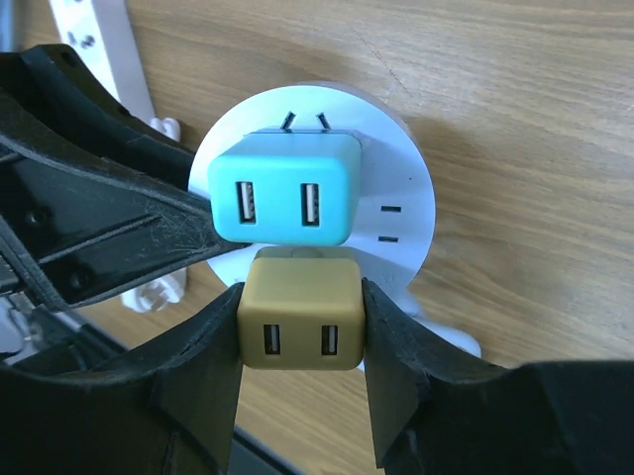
[request] If you measured from the camera, would the spot at pixel (x=575, y=126) or the spot at pixel (x=318, y=54) be closer? Tell me briefly.
[reply] It's the spot at pixel (x=575, y=126).
[request] depth of the spot at pixel (x=243, y=411)
I need it in centimeters. Tell me briefly.
[reply] I'd say 36.7 cm.
[request] Give the depth of the spot at pixel (x=465, y=250) relative to the camera. I need it in centimeters. Tell me briefly.
[reply] 23.9 cm from the camera.
[request] Length of the straight line joining the spot at pixel (x=465, y=250) and the spot at pixel (x=318, y=54)? I need it in centimeters. Tell me briefly.
[reply] approx 15.5 cm
[request] How far off is the spot at pixel (x=117, y=34) from the spot at pixel (x=575, y=126)? I need it in centimeters. Tell me briefly.
[reply] I'd say 32.8 cm.
[request] How distant is the spot at pixel (x=586, y=182) from the spot at pixel (x=243, y=411)? I need it in centimeters. Tell me briefly.
[reply] That's roughly 32.9 cm.
[request] Need the closer of the spot at pixel (x=117, y=34) and the spot at pixel (x=586, y=182) to the camera. Tell me briefly.
[reply] It looks like the spot at pixel (x=586, y=182) is nearer.
[request] How far away does the spot at pixel (x=476, y=18) sit from the point where this was shot? I need it in centimeters. Tell me briefly.
[reply] Depth: 20.7 cm.
